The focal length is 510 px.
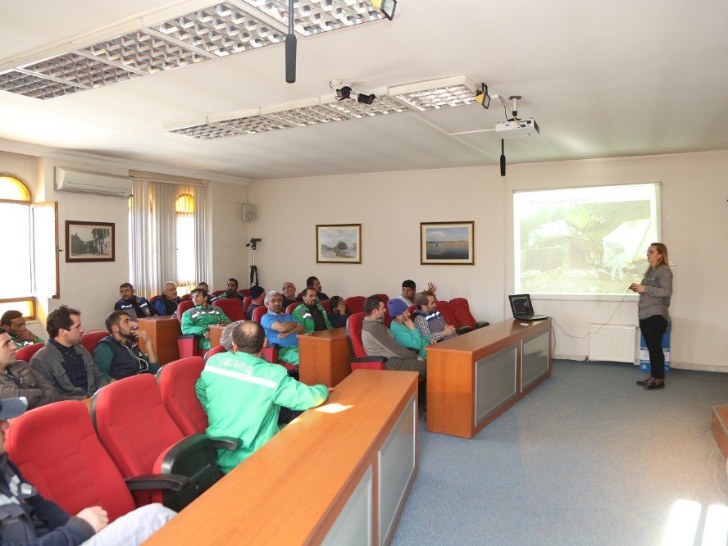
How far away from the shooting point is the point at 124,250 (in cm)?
739

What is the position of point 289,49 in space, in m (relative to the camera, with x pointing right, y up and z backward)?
(-0.31, 0.92, -2.08)

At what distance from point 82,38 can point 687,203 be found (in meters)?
7.12

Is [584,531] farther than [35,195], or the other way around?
[35,195]

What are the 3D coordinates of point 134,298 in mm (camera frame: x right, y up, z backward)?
(-3270, -356, -7168)

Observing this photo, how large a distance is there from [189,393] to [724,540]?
10.0ft

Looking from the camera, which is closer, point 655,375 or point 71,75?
point 71,75

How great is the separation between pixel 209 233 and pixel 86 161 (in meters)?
2.44

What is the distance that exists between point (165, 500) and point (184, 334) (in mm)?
4186

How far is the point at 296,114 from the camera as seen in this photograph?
478 cm

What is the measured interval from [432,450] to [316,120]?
127 inches

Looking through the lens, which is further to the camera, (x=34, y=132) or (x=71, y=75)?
(x=34, y=132)

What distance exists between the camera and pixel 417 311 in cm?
568

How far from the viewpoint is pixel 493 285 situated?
25.8ft

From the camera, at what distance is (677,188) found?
22.5ft

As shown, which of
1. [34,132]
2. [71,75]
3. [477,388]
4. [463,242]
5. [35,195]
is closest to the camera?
[71,75]

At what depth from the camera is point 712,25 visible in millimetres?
2996

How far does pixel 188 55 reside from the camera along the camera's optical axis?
3244 mm

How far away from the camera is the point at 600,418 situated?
4.84 m

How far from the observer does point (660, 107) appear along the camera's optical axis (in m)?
4.67

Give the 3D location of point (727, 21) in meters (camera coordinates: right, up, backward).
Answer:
(2.08, 1.44, -2.94)

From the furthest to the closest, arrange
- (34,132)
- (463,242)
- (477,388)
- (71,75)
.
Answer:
(463,242)
(34,132)
(477,388)
(71,75)

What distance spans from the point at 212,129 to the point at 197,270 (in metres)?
3.92
